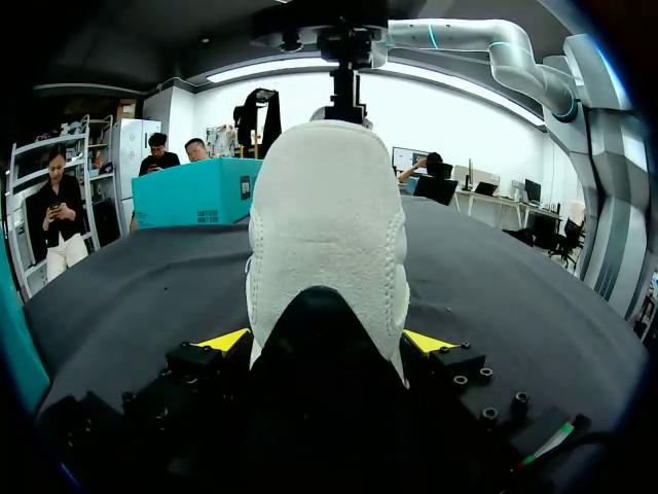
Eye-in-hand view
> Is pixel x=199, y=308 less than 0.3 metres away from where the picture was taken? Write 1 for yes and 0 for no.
1
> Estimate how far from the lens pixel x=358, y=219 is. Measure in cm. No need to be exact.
Roughly 7 centimetres from the viewpoint.
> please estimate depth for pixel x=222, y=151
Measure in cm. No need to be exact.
About 300 centimetres.
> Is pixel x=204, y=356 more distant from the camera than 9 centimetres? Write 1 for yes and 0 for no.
0
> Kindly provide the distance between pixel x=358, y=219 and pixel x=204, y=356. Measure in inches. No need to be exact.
They're about 3 inches apart.
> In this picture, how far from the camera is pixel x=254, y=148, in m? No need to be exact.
Maybe 2.39 metres.
